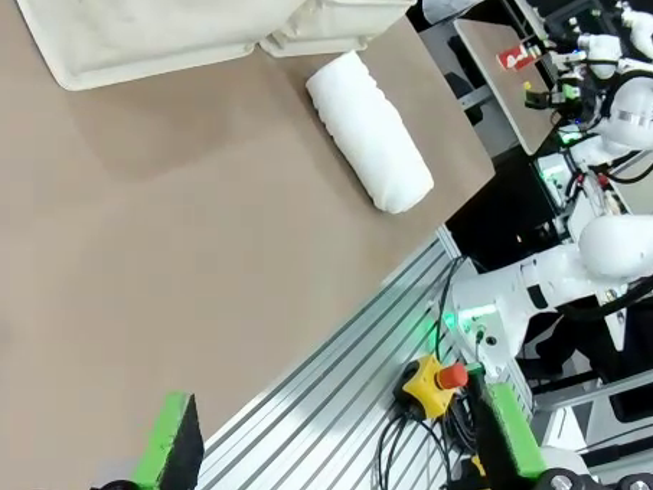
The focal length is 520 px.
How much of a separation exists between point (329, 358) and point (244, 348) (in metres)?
0.30

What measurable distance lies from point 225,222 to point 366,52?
50.8cm

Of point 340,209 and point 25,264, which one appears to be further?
point 340,209

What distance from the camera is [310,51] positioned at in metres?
0.71

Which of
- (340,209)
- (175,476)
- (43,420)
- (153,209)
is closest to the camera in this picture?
(175,476)

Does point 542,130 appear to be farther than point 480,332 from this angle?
Yes

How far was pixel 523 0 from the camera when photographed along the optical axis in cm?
372.1

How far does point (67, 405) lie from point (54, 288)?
85 millimetres

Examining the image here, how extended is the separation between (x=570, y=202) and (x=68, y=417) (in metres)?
2.12

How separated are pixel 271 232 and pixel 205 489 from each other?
283mm

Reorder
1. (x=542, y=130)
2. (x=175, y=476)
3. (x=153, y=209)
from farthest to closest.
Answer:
(x=542, y=130) > (x=153, y=209) > (x=175, y=476)

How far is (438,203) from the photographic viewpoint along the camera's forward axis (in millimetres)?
827

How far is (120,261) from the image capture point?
393 mm

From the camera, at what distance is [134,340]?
1.234 feet

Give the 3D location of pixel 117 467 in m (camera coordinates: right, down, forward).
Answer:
(-0.147, 0.155, 0.323)

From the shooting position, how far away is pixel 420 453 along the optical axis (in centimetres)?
79.1

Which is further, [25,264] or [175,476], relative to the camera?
[25,264]

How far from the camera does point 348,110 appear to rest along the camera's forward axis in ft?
2.08

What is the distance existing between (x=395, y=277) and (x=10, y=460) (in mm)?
733

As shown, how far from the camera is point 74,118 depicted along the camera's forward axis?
15.90 inches

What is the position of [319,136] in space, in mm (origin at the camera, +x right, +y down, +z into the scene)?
(-9, -138, 656)

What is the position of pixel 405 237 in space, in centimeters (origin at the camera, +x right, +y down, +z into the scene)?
(10.9, -1.1, 71.7)

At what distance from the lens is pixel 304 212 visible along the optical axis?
580mm
